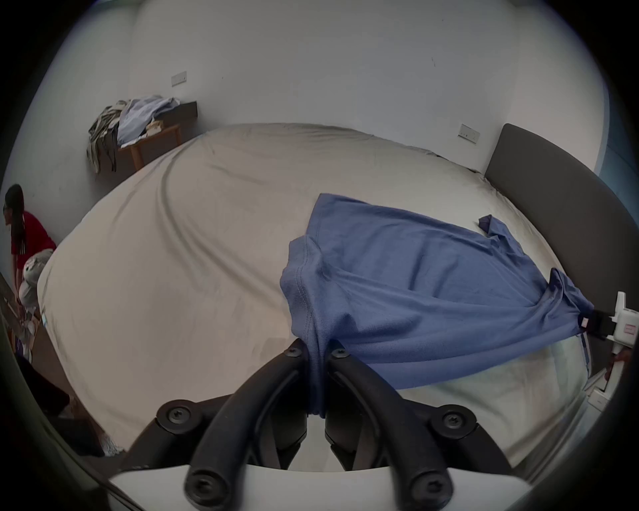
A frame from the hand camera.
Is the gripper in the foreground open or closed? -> Closed on some fabric
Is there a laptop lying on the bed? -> No, there is no laptop on the bed.
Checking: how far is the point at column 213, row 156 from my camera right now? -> Roughly 0.539 m.
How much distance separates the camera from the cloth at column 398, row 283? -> Roughly 0.227 m.
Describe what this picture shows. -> A black gripper holds the edge of a blue garment on a bed with a pale sheet, while another white and black device is at the garment's far right end and a person in red is at the left.
